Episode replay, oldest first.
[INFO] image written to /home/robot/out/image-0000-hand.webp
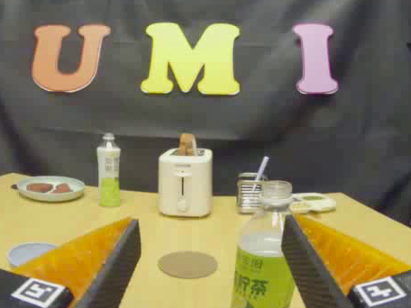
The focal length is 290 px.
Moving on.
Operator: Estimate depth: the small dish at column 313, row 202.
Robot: It's about 72.9 cm away.
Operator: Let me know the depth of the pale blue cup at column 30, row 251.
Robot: 28.0 cm or so.
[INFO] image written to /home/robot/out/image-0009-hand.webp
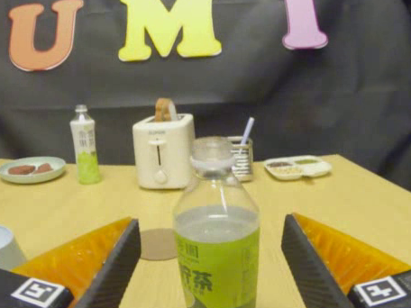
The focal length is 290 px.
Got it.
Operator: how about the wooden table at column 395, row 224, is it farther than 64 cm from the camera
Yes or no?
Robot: No.
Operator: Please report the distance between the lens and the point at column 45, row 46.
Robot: About 86.1 cm from the camera.
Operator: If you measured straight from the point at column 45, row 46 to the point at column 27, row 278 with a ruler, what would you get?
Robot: It's about 105.3 cm.
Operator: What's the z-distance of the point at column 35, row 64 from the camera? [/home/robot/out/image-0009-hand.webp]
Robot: I'd say 87.3 cm.
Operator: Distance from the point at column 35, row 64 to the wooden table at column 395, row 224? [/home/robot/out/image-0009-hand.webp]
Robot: 114.7 cm
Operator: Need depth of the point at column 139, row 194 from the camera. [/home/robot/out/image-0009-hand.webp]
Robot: The depth is 61.4 cm.
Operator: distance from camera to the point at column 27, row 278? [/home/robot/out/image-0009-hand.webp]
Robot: 7.7 cm, roughly.
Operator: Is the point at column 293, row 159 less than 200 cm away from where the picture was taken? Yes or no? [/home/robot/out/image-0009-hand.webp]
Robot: Yes.
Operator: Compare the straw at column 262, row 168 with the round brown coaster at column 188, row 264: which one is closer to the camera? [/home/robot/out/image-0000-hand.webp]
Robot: That's the round brown coaster.
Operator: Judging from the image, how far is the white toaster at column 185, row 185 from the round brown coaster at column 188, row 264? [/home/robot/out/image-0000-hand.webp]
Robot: Looks like 26.4 cm.
